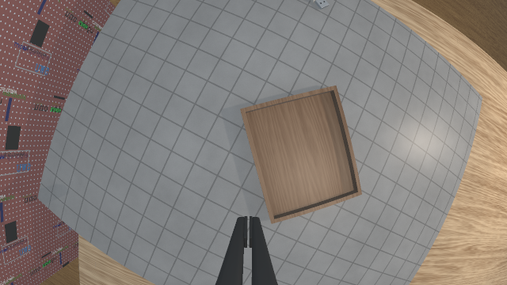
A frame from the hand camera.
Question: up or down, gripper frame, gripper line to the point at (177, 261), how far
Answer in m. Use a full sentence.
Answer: To line the gripper up with the point at (177, 261) in its own frame, it must move 0.133 meters down.

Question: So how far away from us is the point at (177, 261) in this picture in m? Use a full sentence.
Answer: The estimated depth of the point at (177, 261) from the camera is 0.236 meters.

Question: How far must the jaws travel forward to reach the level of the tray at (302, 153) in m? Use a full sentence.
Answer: The approach-axis offset between the TCP and the tray is 0.115 meters.

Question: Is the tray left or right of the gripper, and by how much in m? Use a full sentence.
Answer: In the left-right direction, the tray is displaced from the claw by 0.051 meters to the right.

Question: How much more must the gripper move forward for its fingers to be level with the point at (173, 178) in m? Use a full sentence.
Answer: The forward distance from the fingertips along the approach axis to the point at (173, 178) is 0.102 meters.

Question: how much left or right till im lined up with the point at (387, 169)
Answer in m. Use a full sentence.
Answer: Relative to the jaws, the side-to-side position of the point at (387, 169) is 0.156 meters to the right.

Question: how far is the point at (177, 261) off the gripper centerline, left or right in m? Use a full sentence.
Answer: The lateral shift required before the jaws line up with the point at (177, 261) is 0.083 meters to the left.

